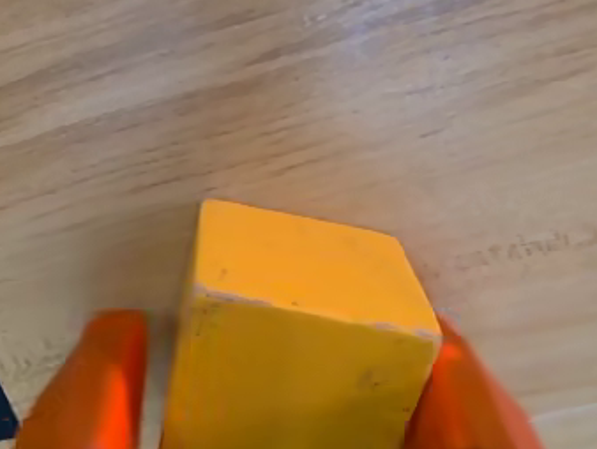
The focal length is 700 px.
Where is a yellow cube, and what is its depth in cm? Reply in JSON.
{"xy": [308, 342], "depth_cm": 10.9}
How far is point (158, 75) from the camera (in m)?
0.127
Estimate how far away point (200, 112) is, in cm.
13.1
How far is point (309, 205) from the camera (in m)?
0.139
